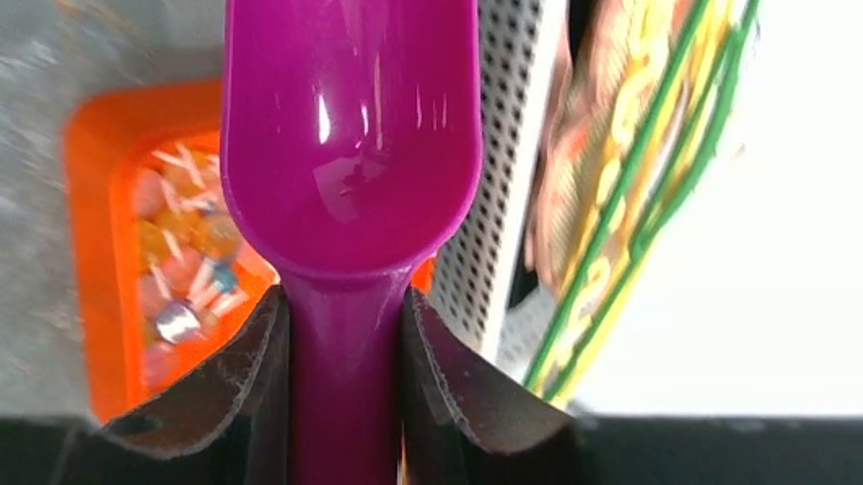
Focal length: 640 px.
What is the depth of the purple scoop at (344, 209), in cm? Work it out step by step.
Physical span ≈ 4.1 cm
Opposite edges: (230, 209), (466, 209)
Span in pixels = 466 − 230 = 236 px
Distance from the camera = focal length × physical span / span in pixels = 640 × 4.1 / 236 = 11.1 cm
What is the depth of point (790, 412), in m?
0.58
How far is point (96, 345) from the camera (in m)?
0.29
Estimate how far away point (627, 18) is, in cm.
31.5
